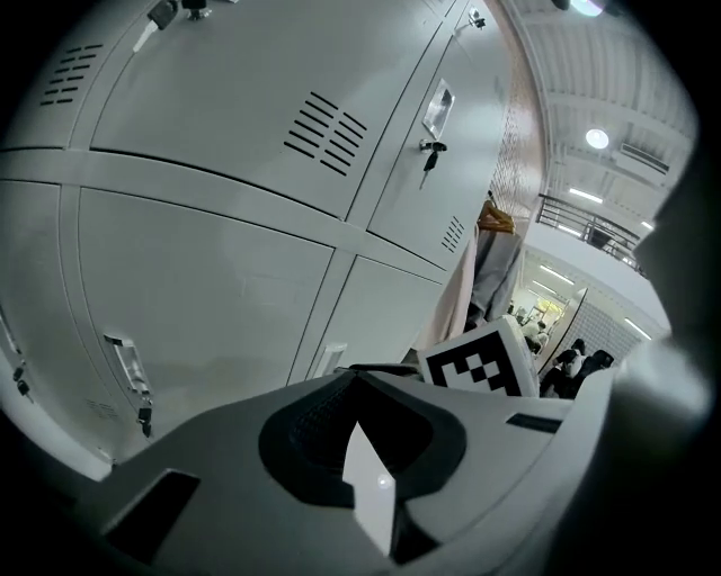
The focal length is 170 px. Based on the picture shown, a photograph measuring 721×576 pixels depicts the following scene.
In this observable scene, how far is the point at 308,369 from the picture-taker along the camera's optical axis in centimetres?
25.2

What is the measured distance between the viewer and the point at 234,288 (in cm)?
14.1

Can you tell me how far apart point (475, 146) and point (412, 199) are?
209mm

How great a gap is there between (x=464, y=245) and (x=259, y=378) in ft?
1.541

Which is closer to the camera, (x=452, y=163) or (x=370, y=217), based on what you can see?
(x=370, y=217)

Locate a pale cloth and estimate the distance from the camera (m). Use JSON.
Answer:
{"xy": [457, 298], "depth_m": 0.663}

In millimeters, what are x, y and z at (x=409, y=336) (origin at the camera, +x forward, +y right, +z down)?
(394, 125, 126)

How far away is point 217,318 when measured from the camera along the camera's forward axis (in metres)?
0.142

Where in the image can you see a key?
[145, 419]

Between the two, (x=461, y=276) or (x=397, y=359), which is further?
(x=461, y=276)

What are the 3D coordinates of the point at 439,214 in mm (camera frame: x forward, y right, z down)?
(253, 135, -118)

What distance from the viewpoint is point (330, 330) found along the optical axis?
23.6cm

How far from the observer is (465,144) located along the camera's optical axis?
213mm

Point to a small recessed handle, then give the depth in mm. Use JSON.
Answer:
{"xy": [330, 358], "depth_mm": 267}

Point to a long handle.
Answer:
[125, 366]

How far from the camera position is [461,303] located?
0.668m

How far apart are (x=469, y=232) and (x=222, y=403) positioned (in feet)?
1.858

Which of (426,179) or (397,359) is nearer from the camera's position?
(426,179)

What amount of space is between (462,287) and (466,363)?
68.5 centimetres

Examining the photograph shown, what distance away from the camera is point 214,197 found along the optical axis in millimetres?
101

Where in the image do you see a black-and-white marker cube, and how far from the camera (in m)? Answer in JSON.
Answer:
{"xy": [481, 363], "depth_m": 0.086}

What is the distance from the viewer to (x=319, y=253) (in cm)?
17.5
